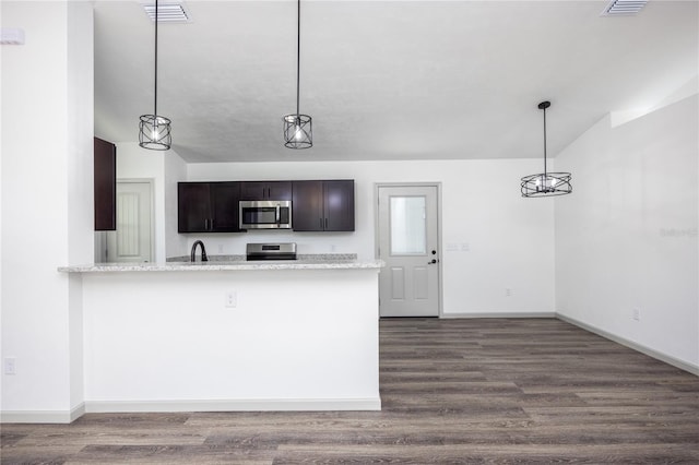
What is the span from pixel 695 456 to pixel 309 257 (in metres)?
4.19

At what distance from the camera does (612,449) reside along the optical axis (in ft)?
6.88

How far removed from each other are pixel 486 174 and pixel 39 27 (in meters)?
5.03

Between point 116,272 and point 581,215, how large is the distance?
5049 millimetres

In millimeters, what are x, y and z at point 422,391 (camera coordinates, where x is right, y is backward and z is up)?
(555, -2883, -1214)

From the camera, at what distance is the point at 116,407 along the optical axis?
2.57 meters

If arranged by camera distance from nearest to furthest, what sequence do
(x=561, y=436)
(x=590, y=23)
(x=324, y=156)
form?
1. (x=561, y=436)
2. (x=590, y=23)
3. (x=324, y=156)

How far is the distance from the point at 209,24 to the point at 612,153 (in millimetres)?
4288

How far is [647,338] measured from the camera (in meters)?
3.74

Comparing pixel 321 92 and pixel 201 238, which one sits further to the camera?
pixel 201 238

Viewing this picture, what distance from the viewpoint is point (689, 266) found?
10.7ft

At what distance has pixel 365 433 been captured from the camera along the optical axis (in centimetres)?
226

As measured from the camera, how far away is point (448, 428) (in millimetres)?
2324

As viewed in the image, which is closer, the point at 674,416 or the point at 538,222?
the point at 674,416

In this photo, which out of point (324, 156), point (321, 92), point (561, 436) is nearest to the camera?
point (561, 436)

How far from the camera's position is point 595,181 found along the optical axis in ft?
14.8

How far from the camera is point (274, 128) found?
4410 millimetres

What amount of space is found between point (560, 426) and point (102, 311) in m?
3.09

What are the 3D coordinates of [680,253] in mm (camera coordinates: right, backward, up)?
(2940, -3348, -189)

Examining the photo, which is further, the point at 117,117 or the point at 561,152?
the point at 561,152

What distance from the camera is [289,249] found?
527 centimetres

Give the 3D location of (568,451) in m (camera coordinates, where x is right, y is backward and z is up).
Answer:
(1.21, -2.08, -1.21)

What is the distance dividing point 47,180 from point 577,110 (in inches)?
195
